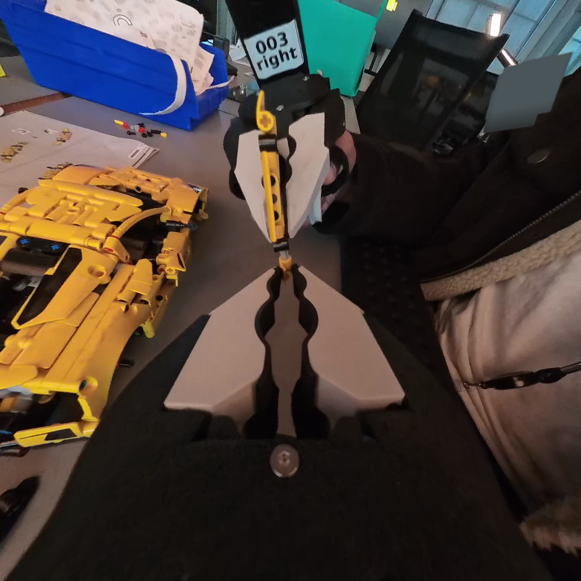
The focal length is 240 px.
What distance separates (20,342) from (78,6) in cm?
61.8

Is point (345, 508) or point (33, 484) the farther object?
point (33, 484)

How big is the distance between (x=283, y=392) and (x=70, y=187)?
0.718 feet

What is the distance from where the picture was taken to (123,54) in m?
0.373

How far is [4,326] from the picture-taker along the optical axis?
0.142m

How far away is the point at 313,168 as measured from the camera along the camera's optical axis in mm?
146

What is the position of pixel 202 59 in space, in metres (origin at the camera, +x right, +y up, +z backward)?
(-0.174, 0.457, -0.482)

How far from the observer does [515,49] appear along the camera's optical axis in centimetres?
434.4

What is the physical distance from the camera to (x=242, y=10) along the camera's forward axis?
0.523 ft

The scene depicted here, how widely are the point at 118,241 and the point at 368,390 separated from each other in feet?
0.571

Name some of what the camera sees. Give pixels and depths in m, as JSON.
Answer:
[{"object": "blue bin", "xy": [109, 69], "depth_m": 0.391}, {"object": "large yellow Lego car", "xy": [78, 267], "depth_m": 0.145}, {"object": "thin yellow Lego beam assembly", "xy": [272, 186], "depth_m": 0.117}]

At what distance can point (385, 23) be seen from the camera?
4.476 metres

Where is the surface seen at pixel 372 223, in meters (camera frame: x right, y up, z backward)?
(0.100, 0.083, -0.300)

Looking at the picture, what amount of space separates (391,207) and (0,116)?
53.5 cm

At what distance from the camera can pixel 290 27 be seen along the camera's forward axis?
17.0cm

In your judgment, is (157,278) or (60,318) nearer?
(60,318)

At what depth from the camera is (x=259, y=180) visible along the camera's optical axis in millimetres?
151

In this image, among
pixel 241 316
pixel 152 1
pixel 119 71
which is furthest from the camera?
pixel 152 1
